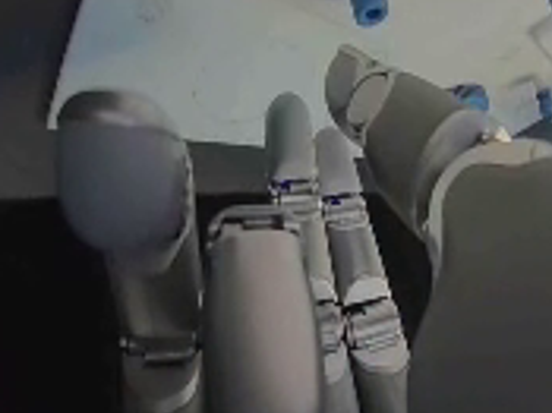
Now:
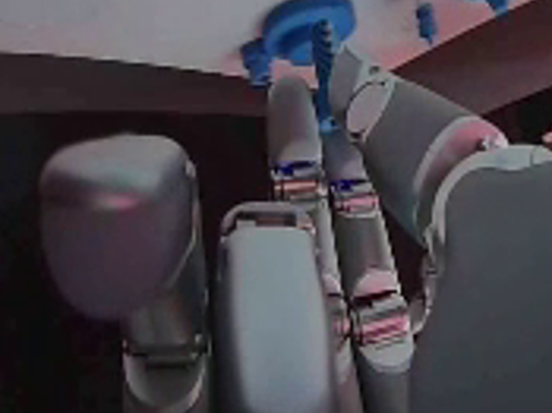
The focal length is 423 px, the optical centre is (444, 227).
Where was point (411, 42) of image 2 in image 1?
[526, 115]
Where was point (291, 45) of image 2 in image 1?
hidden
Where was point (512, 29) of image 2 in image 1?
out of view
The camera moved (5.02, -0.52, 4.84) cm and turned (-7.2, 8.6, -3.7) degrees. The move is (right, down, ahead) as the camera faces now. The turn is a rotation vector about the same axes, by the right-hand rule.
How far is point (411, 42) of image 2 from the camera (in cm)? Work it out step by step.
Same point in image 1: (526, 115)
Lens distortion: too large to triangulate
Estimated depth ≈ 35.4 cm
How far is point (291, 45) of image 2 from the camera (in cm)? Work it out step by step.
Same point in image 1: hidden, so can't triangulate
Estimated depth ≈ 24.1 cm
